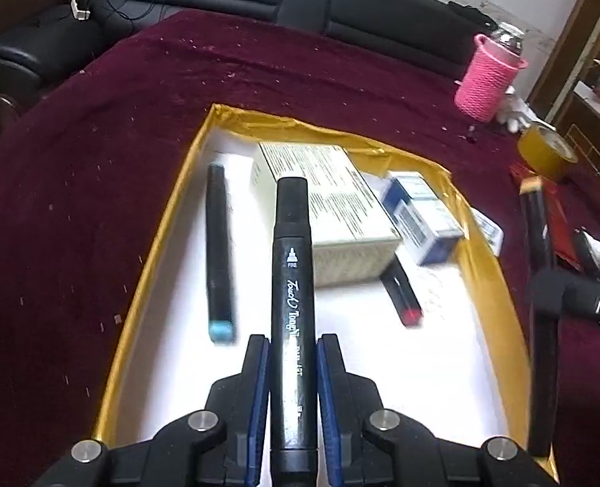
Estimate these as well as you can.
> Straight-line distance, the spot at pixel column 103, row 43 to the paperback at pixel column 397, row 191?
I can't tell, because I don't see any paperback.
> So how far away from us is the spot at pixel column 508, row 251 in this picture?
About 35.5 centimeters.
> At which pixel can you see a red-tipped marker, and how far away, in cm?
column 402, row 291, 25.5 centimeters
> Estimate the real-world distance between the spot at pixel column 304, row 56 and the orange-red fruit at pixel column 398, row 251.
The camera can't see the orange-red fruit from here.
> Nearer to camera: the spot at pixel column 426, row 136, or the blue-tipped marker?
The blue-tipped marker is nearer.
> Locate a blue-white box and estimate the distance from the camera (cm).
column 423, row 217, 28.7 centimeters
